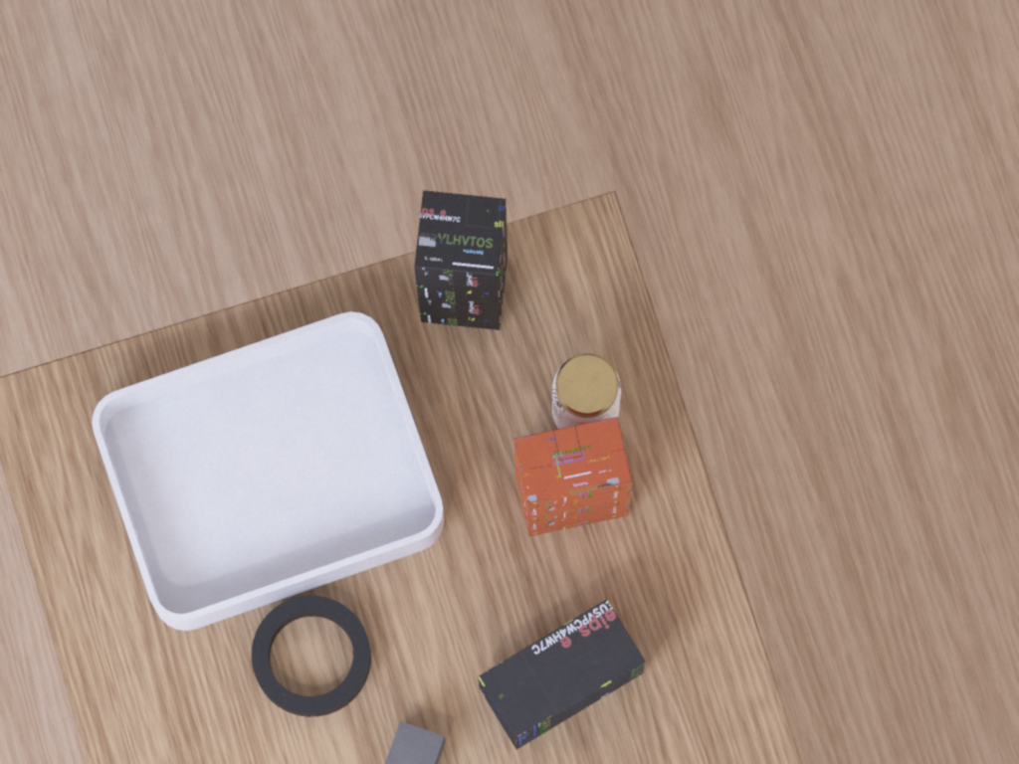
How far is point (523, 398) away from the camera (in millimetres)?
3761

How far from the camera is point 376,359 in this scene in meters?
3.766

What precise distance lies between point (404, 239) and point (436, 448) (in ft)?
2.831

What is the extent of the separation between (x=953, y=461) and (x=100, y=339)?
951 millimetres

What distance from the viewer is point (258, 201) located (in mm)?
4595

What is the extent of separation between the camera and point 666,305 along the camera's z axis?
4.567m

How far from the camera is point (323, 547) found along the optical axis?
3730 millimetres

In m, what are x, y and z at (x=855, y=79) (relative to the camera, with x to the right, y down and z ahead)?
(0.388, -0.340, 4.621)

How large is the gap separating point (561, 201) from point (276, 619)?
1.024 metres

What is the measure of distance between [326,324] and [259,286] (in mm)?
864

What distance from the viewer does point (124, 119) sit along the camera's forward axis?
4.616 m

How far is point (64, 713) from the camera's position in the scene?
176.17 inches

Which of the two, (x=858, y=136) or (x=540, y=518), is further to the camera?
(x=858, y=136)

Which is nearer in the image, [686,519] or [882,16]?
[686,519]

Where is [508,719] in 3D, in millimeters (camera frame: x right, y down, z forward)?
(-1, 296, 3618)

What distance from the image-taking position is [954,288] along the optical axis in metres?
4.569

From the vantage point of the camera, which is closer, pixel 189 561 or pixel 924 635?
pixel 189 561
